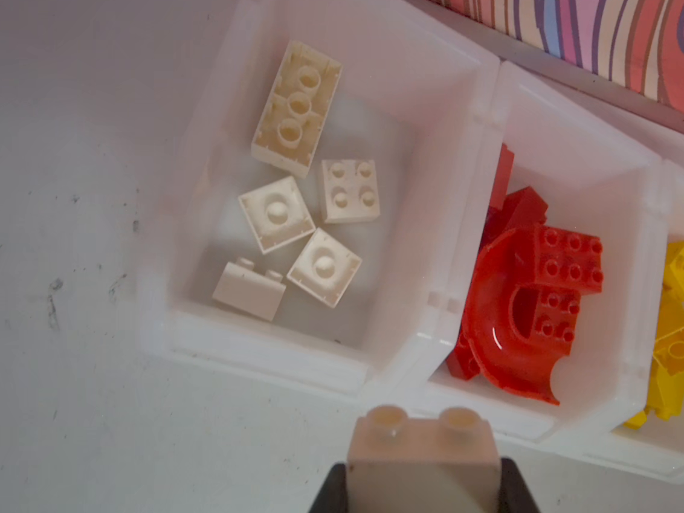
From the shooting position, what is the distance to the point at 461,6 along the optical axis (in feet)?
1.009

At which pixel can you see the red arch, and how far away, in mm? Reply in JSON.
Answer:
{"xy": [501, 344], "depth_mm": 229}

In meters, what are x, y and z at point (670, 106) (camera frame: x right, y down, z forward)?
(0.325, -0.139, 0.356)

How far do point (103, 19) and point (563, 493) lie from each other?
39.9 centimetres

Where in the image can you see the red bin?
[484,405]

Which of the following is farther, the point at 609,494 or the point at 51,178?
the point at 609,494

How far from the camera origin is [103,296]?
22.7cm

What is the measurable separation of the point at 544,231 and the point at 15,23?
0.953 ft

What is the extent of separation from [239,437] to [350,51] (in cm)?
20.6

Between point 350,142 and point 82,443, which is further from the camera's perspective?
point 350,142

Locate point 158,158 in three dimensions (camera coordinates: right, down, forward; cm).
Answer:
(-9.6, -5.0, 24.0)

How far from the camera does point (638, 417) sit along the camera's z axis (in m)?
0.246

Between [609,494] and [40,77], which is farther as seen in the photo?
[609,494]

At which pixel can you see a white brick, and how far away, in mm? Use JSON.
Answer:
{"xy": [423, 508], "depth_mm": 78}

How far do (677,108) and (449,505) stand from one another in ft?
1.502

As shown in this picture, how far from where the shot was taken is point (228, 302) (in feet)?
0.744

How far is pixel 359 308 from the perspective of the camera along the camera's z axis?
9.86 inches

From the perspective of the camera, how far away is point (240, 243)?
0.784ft

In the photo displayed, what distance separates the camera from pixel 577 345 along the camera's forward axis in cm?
23.2

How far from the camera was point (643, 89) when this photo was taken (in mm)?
342
